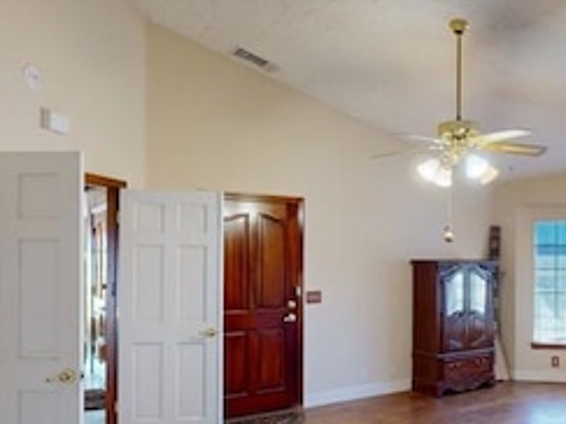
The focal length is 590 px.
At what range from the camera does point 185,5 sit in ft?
15.2

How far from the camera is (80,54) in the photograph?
14.2 feet

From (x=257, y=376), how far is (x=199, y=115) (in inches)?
93.0

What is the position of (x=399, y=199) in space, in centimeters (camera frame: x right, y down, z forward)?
(130, -13, 628)

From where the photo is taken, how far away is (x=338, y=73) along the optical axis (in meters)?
5.07

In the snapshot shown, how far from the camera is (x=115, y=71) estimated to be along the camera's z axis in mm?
4727

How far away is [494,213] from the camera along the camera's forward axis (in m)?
6.88

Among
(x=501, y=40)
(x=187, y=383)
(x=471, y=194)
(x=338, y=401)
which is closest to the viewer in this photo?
(x=501, y=40)

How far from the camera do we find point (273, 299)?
18.2 ft

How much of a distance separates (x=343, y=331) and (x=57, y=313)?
3342mm

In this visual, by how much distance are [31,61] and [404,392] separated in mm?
4466

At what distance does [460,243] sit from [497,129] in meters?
1.83

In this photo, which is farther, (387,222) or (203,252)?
(387,222)

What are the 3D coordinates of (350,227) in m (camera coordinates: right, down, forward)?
(0.73, 0.17, 5.99)

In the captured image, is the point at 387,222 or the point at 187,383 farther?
the point at 387,222

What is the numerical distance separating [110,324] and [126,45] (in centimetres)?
213

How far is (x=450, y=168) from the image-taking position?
3479 mm

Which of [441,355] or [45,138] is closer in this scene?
[45,138]

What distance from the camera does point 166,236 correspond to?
4.70 metres

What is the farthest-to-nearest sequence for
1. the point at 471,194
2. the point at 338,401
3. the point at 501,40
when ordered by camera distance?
the point at 471,194, the point at 338,401, the point at 501,40

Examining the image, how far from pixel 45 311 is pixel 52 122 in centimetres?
137

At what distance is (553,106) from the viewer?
14.9 feet

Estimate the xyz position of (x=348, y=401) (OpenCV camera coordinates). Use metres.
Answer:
(0.68, 1.90, 5.73)
